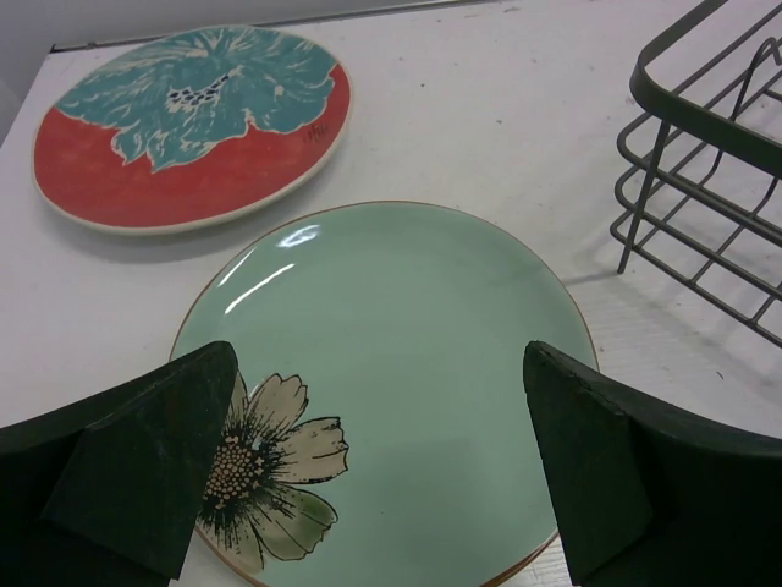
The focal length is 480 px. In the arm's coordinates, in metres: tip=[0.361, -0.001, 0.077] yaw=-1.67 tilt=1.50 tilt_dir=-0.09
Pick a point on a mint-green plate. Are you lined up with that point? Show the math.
Mint-green plate: at (386, 318)
Going straight down, the gripper lands at: (393, 439)
Gap right in the image: about -0.003 m
Gap up in the image: about 0.063 m
Image right, in the arm's axes = (cos(yaw), sin(yaw)) = (cos(-1.67), sin(-1.67)) = (-0.099, -0.995)
Image up, in the arm's axes = (-sin(yaw), cos(yaw)) = (0.995, -0.099)
Move = gap right * image right + gap up * image up = -0.003 * (-0.099, -0.995) + 0.063 * (0.995, -0.099) = (0.063, -0.003) m
Goal = tip + move = (0.361, -0.001) + (0.063, -0.003) = (0.424, -0.004) m
Distance to move = sqrt(0.063^2 + (-0.003)^2) = 0.063 m
Lined up (within 0.02 m)? 0.063 >= 0.02, so no
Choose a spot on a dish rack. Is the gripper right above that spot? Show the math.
Dish rack: at (715, 137)
Going straight down, the gripper lands at: (393, 439)
Gap right in the image: about 0.116 m
Gap up in the image: about 0.064 m
Image right, in the arm's axes = (cos(yaw), sin(yaw)) = (cos(-1.67), sin(-1.67)) = (-0.099, -0.995)
Image up, in the arm's axes = (-sin(yaw), cos(yaw)) = (0.995, -0.099)
Move = gap right * image right + gap up * image up = 0.116 * (-0.099, -0.995) + 0.064 * (0.995, -0.099) = (0.052, -0.122) m
Goal = tip + move = (0.361, -0.001) + (0.052, -0.122) = (0.413, -0.123) m
Distance to move = sqrt(0.052^2 + (-0.122)^2) = 0.133 m
Lined up (within 0.02 m)? 0.133 >= 0.02, so no
